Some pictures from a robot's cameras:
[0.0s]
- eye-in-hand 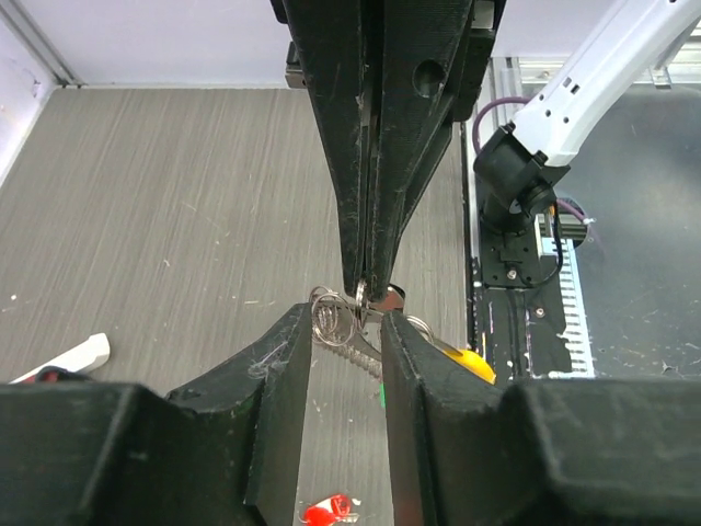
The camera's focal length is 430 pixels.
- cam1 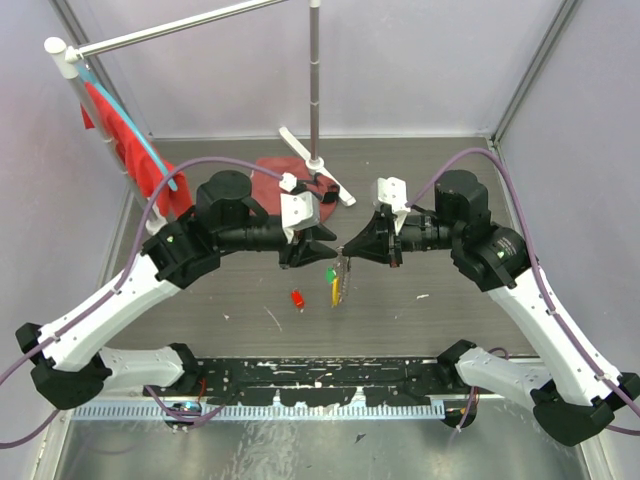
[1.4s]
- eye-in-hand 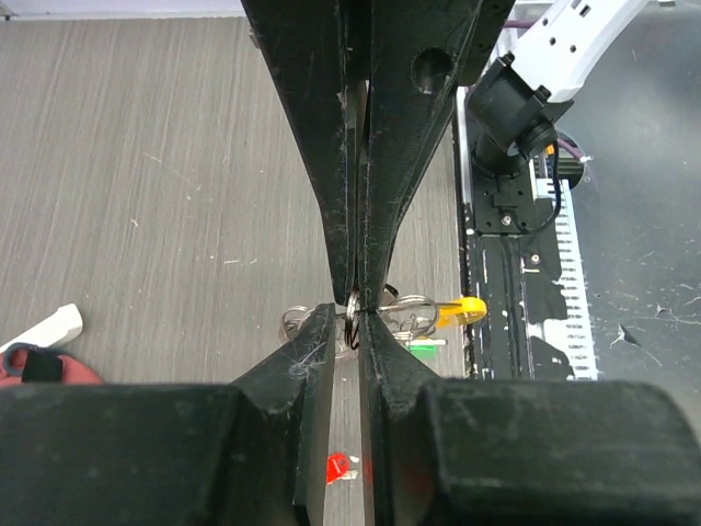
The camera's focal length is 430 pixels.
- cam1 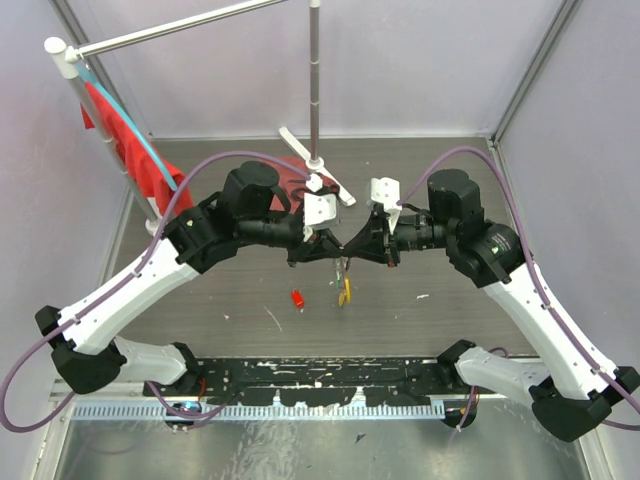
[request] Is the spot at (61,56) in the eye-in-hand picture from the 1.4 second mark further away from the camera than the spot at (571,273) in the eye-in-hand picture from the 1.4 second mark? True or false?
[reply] true
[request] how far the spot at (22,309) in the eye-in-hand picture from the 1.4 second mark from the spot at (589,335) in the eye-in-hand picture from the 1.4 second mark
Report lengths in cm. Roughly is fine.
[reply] 64
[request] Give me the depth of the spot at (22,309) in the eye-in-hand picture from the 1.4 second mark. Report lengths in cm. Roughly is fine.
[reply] 50
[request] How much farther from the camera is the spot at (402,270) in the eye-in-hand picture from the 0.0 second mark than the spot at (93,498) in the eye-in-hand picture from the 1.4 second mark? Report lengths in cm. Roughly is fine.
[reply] 51
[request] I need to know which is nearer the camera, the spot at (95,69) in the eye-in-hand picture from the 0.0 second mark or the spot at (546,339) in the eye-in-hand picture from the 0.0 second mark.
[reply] spot at (546,339) in the eye-in-hand picture from the 0.0 second mark
